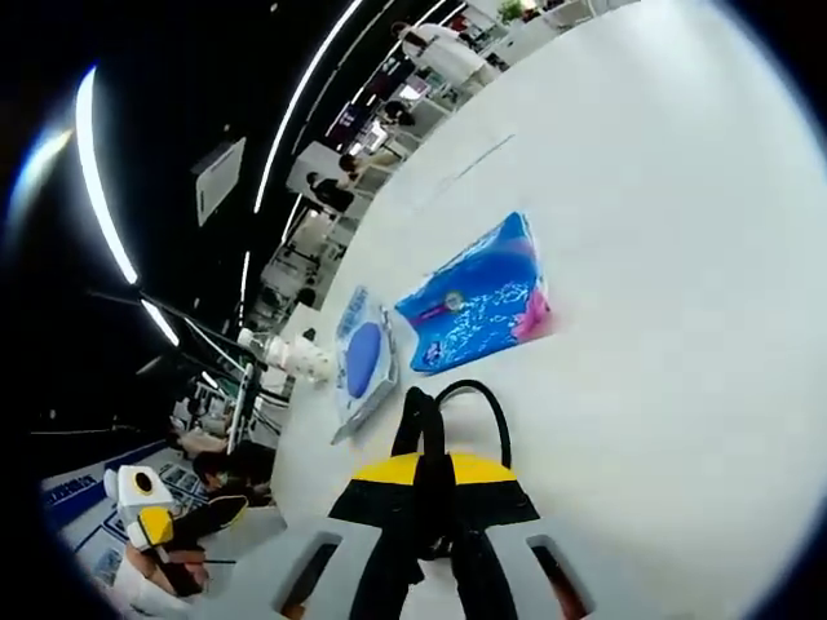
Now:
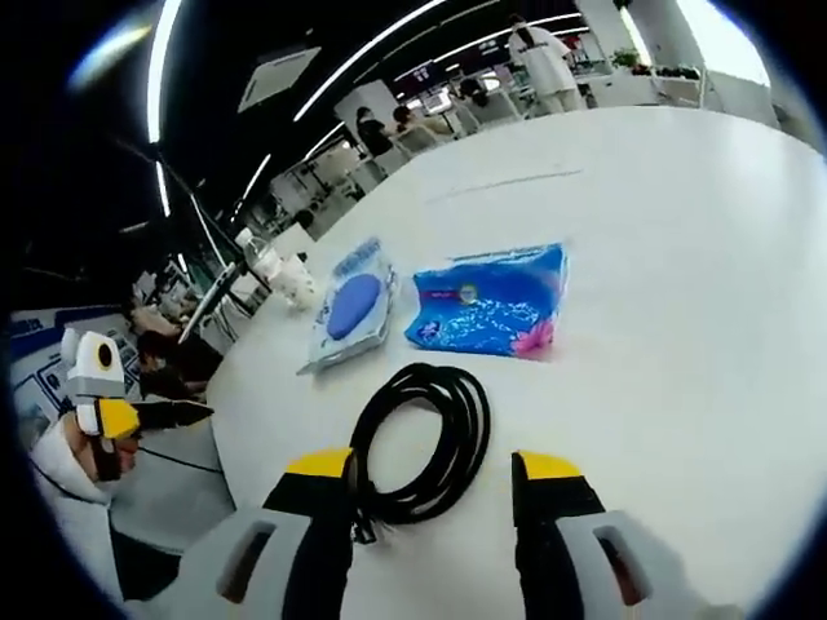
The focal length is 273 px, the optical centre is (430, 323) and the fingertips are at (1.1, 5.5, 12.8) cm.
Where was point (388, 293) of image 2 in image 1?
[387, 334]
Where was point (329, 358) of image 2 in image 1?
[354, 418]
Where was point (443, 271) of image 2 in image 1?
[422, 290]
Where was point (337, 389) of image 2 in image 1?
[371, 445]
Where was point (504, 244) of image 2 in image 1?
[471, 237]
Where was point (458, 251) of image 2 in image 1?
[434, 264]
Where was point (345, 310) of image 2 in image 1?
[358, 366]
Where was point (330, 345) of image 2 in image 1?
[354, 405]
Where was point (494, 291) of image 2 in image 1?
[476, 286]
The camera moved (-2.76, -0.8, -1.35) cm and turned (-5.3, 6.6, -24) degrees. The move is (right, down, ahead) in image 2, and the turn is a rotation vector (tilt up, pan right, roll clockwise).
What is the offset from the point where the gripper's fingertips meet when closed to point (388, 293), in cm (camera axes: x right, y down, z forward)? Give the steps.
In image 1: (387, 334)
Lens distortion: small
Without the rotation = (387, 334) rotated by (5.3, -6.6, 24) degrees = (359, 284)
Shift in x = 359 − 388 = -29 px
Pixels from centre = 359 − 430 = -71 px
Depth = (focal length × move right − pixels from centre × move ahead) / shift = (273 × (-2.76) − (-71) × (-1.35)) / (-29) = (-753.48 − 95.85) / (-29) = -849.33 / (-29) = 29.3 cm
Right of the camera = (x − centre x) × depth / focal length = (388 − 430) × 29.3 / 273 = -4.5 cm
Down from the camera = (y − centre y) × depth / focal length = (293 − 323) × 29.3 / 273 = -3.2 cm
From the fingertips = (right, down, depth) − fingertips = (-4.5, -3.2, 29.3) − (1.1, 5.5, 12.8) = (-5.6, -8.7, 16.5) cm
Between the fingers? no
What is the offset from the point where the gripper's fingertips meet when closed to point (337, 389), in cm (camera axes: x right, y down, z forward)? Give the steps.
In image 1: (371, 445)
Lens distortion: too large to triangulate
Depth by eye ≈ 24.3 cm
Right of the camera ≈ -8.8 cm
Down from the camera ≈ 6.2 cm
From the fingertips = (right, down, depth) − fingertips = (-8.8, 6.2, 24.3) − (1.1, 5.5, 12.8) = (-9.9, 0.7, 11.5) cm
Between the fingers? no
